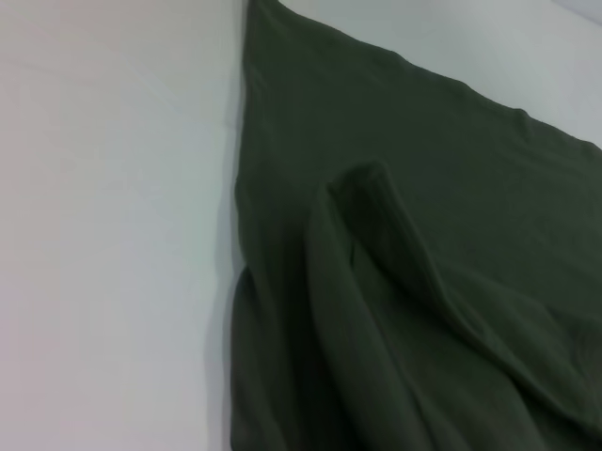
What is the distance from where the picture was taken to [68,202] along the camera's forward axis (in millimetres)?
235

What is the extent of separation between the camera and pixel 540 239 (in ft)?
1.261

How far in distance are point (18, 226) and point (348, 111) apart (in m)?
0.234

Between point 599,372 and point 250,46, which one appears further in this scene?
point 250,46

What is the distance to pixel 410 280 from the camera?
0.293 meters

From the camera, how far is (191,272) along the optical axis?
23.7cm

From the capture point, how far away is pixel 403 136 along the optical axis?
39.6 cm

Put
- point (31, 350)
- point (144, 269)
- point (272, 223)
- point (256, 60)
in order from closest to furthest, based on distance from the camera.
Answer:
point (31, 350)
point (144, 269)
point (272, 223)
point (256, 60)

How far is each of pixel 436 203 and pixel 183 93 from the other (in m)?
0.166

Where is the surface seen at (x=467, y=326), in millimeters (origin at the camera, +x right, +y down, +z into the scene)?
(86, 48, 285)

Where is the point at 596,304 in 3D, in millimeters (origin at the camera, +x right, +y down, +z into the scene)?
(187, 47, 357)

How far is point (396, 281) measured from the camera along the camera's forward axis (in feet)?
0.973

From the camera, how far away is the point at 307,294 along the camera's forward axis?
10.13 inches

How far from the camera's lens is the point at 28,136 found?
0.251 metres

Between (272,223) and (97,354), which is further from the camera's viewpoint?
(272,223)

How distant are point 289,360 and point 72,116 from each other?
6.01 inches

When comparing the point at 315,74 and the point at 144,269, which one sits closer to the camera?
the point at 144,269

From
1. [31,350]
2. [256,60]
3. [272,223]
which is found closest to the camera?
[31,350]

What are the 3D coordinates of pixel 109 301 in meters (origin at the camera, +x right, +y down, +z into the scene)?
(-0.068, 0.027, 0.212)

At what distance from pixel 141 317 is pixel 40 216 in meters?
0.057

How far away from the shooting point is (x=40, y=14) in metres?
0.314

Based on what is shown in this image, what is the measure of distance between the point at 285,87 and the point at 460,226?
0.466 ft

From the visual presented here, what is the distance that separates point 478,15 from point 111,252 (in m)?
0.591
